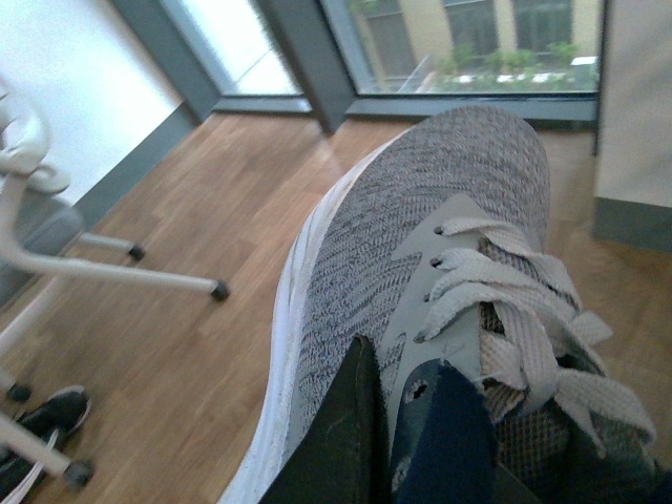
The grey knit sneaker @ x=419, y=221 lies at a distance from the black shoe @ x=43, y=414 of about 1134 mm.
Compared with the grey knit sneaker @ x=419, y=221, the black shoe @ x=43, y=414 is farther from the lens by 823 mm.
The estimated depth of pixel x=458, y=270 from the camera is 86 mm.
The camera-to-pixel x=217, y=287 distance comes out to 1003 mm.
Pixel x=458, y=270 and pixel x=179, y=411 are 907 mm apart.
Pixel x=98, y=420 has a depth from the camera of 935 mm.
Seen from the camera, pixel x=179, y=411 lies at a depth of 862 mm.
